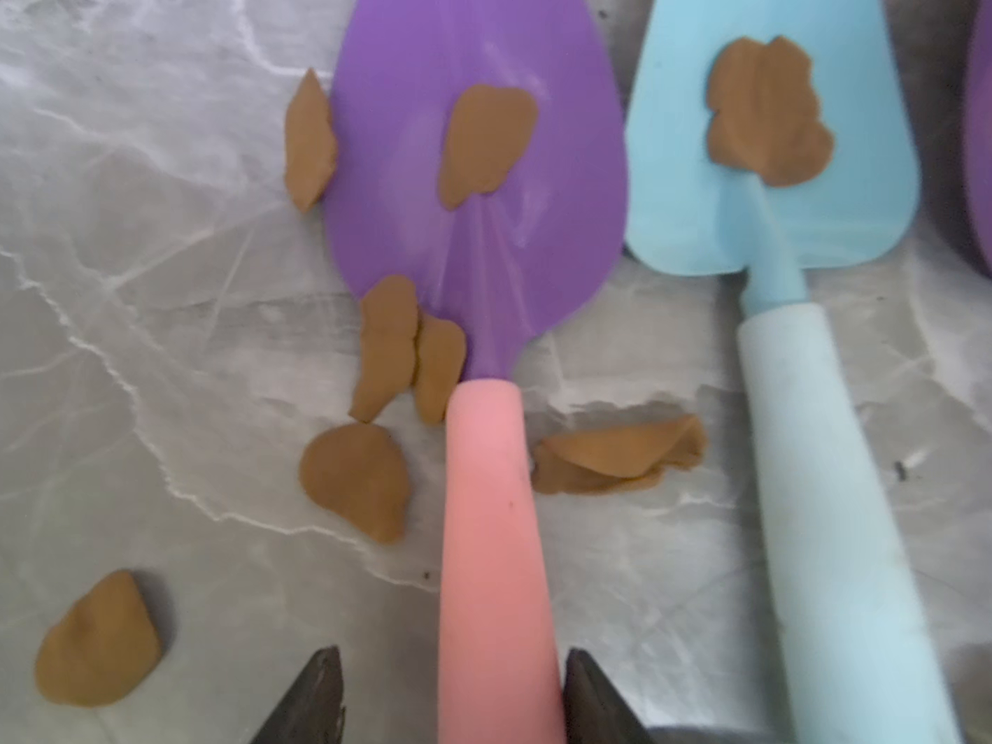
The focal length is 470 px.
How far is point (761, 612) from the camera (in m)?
0.112
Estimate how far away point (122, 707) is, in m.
0.108
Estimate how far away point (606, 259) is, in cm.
11.1
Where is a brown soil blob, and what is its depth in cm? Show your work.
Location: (770, 135)
Endpoints: (714, 111), (820, 111)
Size in the image = 820 − 714 = 106 px
Physical size ≈ 2.6 cm
Depth = focal length × physical size ÷ size in the image = 470 × 2.6 ÷ 106 = 11.5 cm
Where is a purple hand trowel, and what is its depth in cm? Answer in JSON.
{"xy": [504, 263], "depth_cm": 11.4}
